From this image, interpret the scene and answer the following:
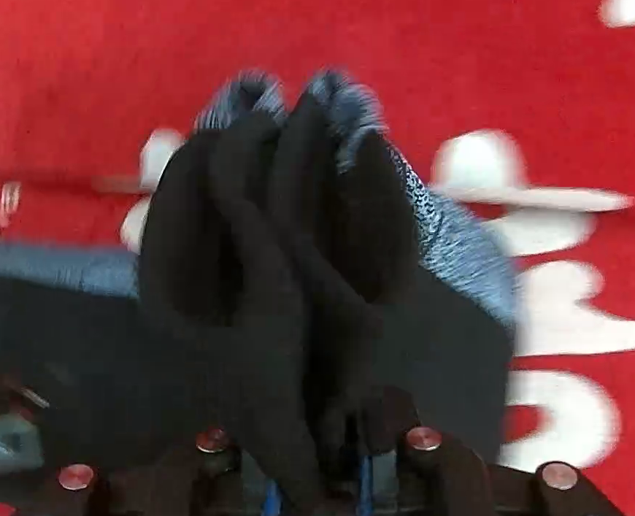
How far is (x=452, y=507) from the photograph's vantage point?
0.204ft

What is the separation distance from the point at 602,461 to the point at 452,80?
0.241 metres

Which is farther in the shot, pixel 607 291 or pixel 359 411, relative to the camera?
pixel 607 291

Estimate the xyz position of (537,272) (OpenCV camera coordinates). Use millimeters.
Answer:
(147, 11, 274)

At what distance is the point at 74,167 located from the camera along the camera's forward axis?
1.118 ft

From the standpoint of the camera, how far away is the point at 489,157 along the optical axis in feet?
0.803

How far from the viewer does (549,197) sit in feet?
0.821

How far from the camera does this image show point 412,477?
0.253 ft

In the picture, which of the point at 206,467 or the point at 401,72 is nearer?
the point at 206,467

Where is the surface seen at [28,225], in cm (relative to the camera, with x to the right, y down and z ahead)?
(-30.7, -3.1, 40.5)

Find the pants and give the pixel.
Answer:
(281, 239)

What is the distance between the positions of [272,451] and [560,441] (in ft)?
0.718

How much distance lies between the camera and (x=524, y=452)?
22.6 centimetres

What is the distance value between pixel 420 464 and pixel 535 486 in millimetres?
22

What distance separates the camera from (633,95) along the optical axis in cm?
19.2

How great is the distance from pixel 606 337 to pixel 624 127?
0.438ft

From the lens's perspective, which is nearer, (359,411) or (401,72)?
(359,411)

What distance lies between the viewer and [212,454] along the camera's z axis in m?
0.078
